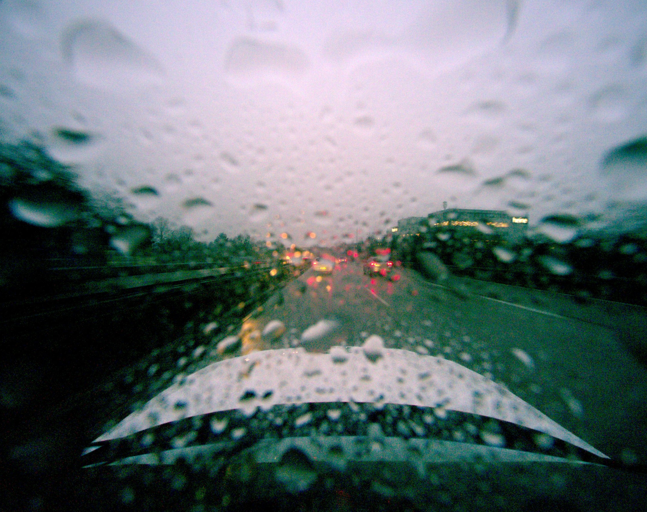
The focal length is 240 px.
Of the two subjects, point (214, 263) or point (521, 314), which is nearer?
point (521, 314)

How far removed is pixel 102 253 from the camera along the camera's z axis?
2080 centimetres

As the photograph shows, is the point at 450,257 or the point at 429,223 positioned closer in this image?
the point at 450,257

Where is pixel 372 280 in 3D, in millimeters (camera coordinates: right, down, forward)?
(3287, 1840, 17771)

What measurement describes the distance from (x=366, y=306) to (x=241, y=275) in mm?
5853

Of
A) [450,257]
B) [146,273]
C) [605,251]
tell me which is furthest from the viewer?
[450,257]

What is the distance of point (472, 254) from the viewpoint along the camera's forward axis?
2500 cm

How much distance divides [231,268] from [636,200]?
18.5 m

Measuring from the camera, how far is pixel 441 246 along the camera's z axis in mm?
27184

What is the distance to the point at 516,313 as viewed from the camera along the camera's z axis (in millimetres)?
6301

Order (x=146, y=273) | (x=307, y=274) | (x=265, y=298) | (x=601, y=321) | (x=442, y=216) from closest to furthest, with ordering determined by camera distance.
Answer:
(x=146, y=273) → (x=601, y=321) → (x=265, y=298) → (x=307, y=274) → (x=442, y=216)

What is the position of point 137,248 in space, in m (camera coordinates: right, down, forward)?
(-19.48, -0.62, 24.75)

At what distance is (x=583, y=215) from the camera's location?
1320 inches

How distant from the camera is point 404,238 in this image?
42074mm

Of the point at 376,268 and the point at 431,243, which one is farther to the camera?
the point at 431,243

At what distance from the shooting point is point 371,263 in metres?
17.9

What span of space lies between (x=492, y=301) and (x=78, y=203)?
3573 centimetres

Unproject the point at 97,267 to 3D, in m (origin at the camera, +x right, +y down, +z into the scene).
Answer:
(-3.83, 0.22, 4.02)

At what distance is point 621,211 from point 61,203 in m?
39.3

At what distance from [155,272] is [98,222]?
93.8 feet

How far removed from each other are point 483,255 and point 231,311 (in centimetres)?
2090

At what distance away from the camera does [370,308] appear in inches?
281

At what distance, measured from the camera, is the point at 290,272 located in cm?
2262
